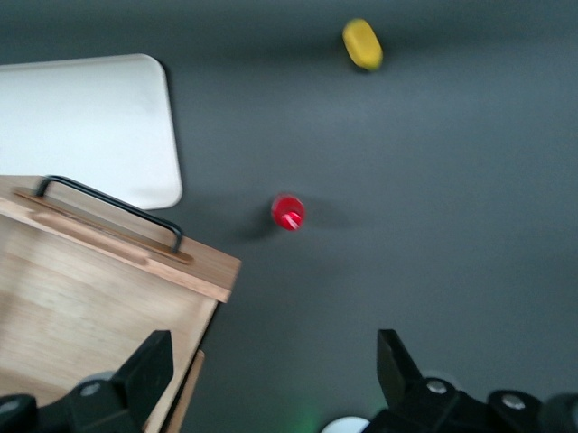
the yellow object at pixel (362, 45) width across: 5 centimeters.
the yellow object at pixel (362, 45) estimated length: 9 centimeters.
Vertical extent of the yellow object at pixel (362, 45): 4 centimeters.
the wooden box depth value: 46 centimeters.
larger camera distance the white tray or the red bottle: The white tray.
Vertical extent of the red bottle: 19 centimeters.
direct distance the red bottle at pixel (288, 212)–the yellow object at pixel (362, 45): 34 centimeters.
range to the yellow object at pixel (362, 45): 60 centimeters.
